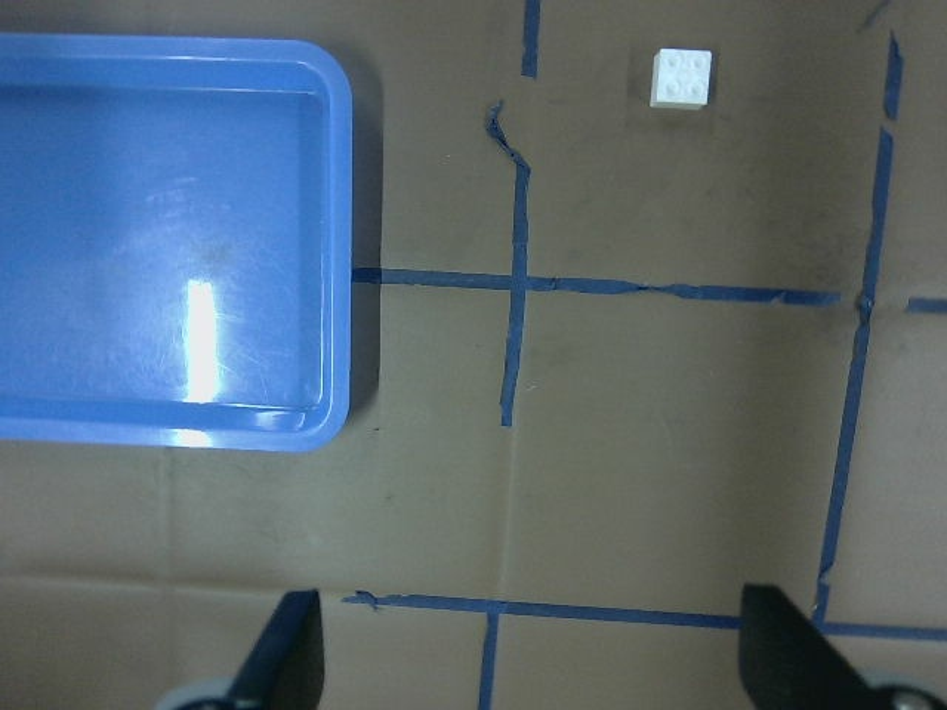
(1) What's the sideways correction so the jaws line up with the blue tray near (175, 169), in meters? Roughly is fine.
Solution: Just about 0.22 meters left.
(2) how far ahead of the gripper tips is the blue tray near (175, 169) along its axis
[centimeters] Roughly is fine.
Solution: That'd be 32 centimeters.
